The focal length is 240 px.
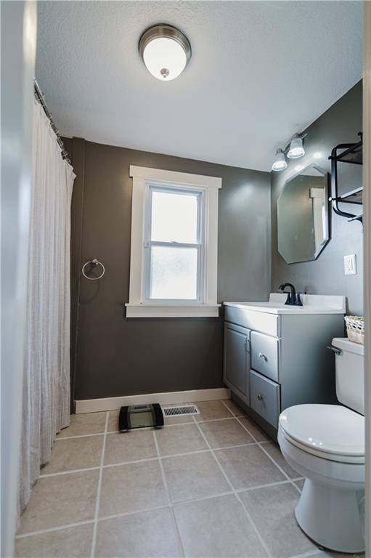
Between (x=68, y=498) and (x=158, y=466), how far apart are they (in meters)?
0.48

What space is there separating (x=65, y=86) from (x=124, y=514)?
7.94ft

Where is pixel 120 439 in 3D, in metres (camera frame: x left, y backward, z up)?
(0.46, -1.69, -1.12)

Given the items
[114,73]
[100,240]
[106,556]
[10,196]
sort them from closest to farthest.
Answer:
[10,196] → [106,556] → [114,73] → [100,240]

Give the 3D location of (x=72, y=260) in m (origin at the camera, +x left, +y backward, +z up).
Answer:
(0.95, -2.04, 0.16)

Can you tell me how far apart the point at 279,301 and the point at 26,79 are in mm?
2301

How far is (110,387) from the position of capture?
209 centimetres

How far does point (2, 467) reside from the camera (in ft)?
1.21

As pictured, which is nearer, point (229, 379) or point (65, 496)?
point (65, 496)

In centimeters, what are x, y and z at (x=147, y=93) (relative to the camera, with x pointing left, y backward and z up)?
(25, -158, 122)

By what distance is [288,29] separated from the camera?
120 centimetres

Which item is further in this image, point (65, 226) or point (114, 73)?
point (65, 226)

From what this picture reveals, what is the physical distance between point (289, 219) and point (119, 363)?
2.00 meters

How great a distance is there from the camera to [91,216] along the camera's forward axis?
210 centimetres

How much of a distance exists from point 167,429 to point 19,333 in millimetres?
1749

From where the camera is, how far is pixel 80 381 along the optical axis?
6.68 ft

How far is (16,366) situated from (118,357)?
1.82 m

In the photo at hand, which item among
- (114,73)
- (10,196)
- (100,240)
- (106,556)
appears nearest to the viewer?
(10,196)

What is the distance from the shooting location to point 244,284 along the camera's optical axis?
2.45 metres

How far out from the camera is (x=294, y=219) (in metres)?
2.12

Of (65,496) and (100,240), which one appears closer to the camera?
(65,496)

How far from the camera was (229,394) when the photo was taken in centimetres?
234

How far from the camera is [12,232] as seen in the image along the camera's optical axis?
388mm
